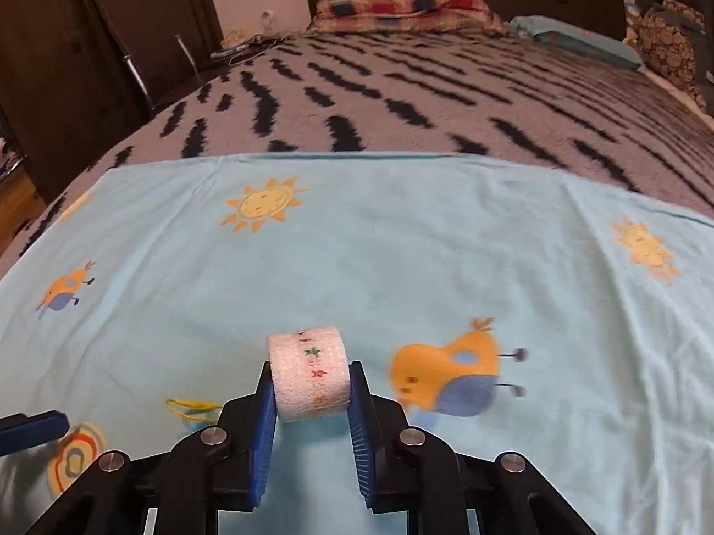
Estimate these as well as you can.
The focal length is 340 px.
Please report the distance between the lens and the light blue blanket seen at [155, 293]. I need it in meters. about 0.20m
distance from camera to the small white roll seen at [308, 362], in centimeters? about 11cm
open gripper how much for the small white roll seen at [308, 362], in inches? about 1in
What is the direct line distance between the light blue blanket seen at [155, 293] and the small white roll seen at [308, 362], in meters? about 0.13m
